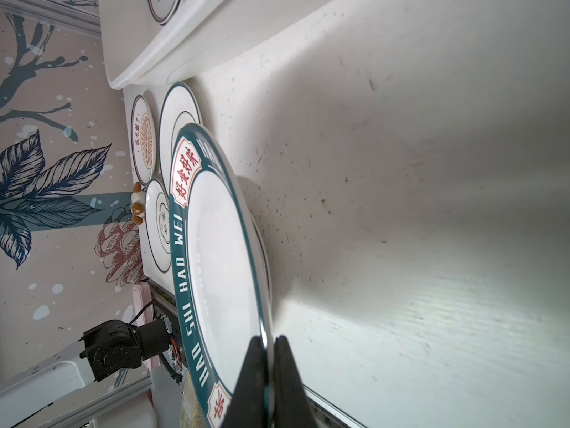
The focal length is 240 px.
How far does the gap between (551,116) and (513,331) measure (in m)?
0.09

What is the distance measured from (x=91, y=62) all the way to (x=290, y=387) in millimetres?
951

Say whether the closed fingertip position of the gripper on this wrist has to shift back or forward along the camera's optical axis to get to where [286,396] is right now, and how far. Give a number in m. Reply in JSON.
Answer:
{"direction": "back", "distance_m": 0.029}

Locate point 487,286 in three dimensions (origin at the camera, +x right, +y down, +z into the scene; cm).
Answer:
(9.9, 3.3, 12.6)

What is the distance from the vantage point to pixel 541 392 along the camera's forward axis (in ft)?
0.38

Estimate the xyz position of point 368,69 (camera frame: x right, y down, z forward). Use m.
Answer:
(0.052, -0.086, 0.155)

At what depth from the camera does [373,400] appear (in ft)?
0.59

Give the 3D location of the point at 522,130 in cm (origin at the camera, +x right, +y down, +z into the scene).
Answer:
(10.2, -3.4, 11.1)

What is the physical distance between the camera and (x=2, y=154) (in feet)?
1.78

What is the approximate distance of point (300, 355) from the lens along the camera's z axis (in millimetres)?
229

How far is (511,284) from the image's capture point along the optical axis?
120 mm

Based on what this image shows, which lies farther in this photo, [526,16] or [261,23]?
[261,23]

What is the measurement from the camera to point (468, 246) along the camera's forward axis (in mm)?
129

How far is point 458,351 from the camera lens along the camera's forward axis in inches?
5.43

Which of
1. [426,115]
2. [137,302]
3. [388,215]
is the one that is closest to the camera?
[426,115]

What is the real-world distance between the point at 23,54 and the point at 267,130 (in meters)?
0.81

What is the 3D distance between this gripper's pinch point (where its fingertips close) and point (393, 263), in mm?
100

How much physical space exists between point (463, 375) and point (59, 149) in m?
0.90

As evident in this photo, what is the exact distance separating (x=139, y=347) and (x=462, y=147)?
0.55 metres

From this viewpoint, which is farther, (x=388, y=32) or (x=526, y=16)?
(x=388, y=32)

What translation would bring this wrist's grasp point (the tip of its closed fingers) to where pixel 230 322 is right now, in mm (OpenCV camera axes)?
(-30, 21, 69)

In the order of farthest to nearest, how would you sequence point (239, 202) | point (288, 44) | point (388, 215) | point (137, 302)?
point (137, 302)
point (288, 44)
point (388, 215)
point (239, 202)

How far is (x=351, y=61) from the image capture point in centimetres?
16.2

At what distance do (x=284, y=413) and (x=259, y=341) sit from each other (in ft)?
0.09

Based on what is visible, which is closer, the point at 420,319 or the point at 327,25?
the point at 420,319

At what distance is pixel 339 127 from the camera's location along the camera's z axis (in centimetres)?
17.4

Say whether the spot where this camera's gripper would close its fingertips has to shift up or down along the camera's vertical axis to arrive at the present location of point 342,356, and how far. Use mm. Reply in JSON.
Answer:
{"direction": "down", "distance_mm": 56}
